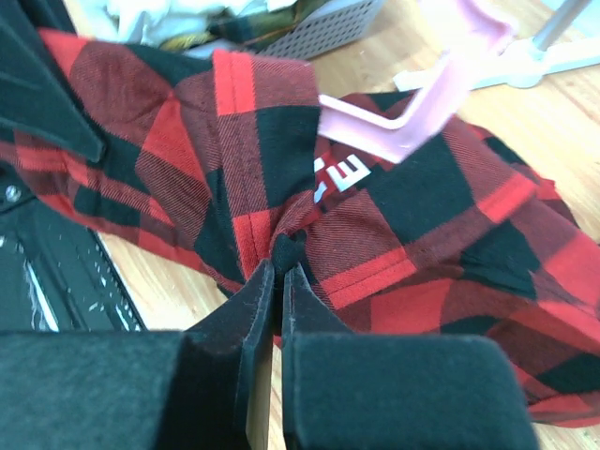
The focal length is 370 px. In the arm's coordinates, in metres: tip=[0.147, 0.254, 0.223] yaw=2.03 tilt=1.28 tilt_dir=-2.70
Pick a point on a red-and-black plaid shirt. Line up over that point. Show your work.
Red-and-black plaid shirt: pixel (448, 241)
Going straight down, the gripper lands at: (281, 270)
Gap right in the image ~ 0.070 m
Gap up in the image ~ 0.013 m
Image right, in the arm's axes = (cos(yaw), sin(yaw)) = (cos(2.03), sin(2.03)) = (-0.443, 0.896)
Image up, in the arm's axes = (-sin(yaw), cos(yaw)) = (-0.896, -0.443)
Move = gap right * image right + gap up * image up = 0.070 * (-0.443, 0.896) + 0.013 * (-0.896, -0.443) = (-0.043, 0.057) m
Target = tip + move = (0.147, 0.254) + (-0.043, 0.057) = (0.104, 0.311) m
Distance to move = sqrt((-0.043)**2 + 0.057**2) = 0.071 m
Already lined up (within 0.02 m)? 0.071 >= 0.02, so no
